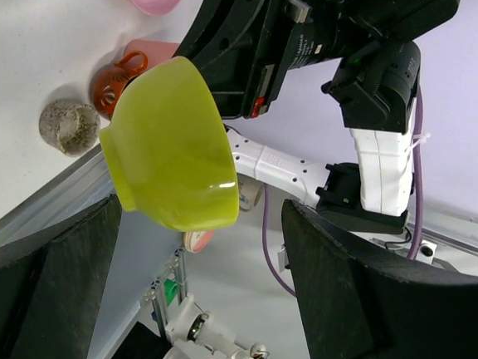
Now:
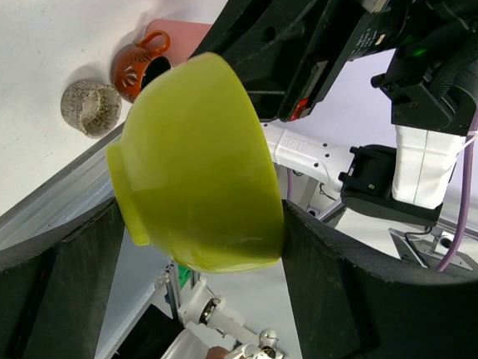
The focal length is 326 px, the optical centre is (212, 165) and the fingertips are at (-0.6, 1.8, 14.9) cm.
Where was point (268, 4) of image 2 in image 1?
[222, 22]
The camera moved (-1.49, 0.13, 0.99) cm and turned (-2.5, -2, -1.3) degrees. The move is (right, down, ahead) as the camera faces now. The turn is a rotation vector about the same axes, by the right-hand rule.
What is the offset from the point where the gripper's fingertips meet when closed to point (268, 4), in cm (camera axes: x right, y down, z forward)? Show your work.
In image 1: (222, 22)
Lens distortion: small
With the camera's turn undone = (222, 22) rotated by (2.5, 2, 1.3) degrees = (237, 5)
Disparity in x = 237 - 268 = -31 px
Pixels from centre = 237 - 212 = 25 px
Depth = (focal length × move right - pixels from centre × move ahead) / disparity = (326 × (-1.49) - 25 × 0.99) / (-31) = (-485.74 - 24.75) / (-31) = -510.49 / (-31) = 16.5 cm
Right of the camera = (x - centre x) × depth / focal length = (268 - 212) × 16.5 / 326 = 2.8 cm
Down from the camera = (y - centre y) × depth / focal length = (4 - 165) × 16.5 / 326 = -8.1 cm
From the fingertips = (right, down, depth) - fingertips = (2.8, -8.1, 16.5) - (-0.6, 1.8, 14.9) = (3.4, -9.9, 1.6) cm
Would closing now pinch that exact spot? no
